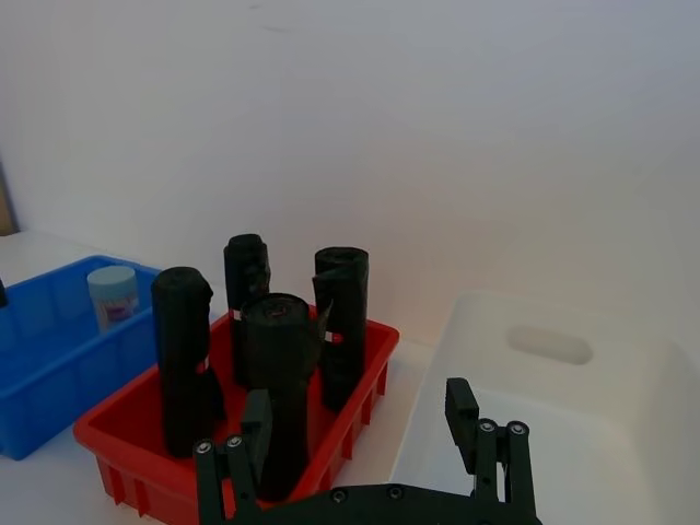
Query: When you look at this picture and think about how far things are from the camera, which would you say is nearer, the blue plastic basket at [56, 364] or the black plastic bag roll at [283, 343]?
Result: black plastic bag roll
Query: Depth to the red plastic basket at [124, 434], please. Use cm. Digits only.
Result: 33.3
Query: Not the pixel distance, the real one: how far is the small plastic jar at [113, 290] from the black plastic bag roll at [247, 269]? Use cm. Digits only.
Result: 19.1
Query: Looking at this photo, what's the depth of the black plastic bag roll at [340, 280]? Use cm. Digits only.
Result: 35.8
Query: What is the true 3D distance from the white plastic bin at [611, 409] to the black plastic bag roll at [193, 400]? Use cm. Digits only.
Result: 38.3
